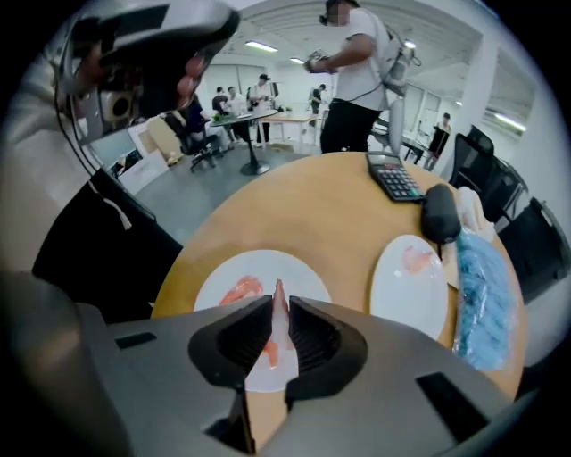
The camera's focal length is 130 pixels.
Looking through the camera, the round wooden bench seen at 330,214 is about 0.7 feet away.
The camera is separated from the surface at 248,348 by 0.2 feet.
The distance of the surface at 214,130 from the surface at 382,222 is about 8.9 feet.
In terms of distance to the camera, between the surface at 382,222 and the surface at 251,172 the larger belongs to the surface at 251,172.
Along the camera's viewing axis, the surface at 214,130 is 6.1 feet out.
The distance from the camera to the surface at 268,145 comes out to 8.0 feet.
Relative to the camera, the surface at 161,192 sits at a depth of 5.6 feet.
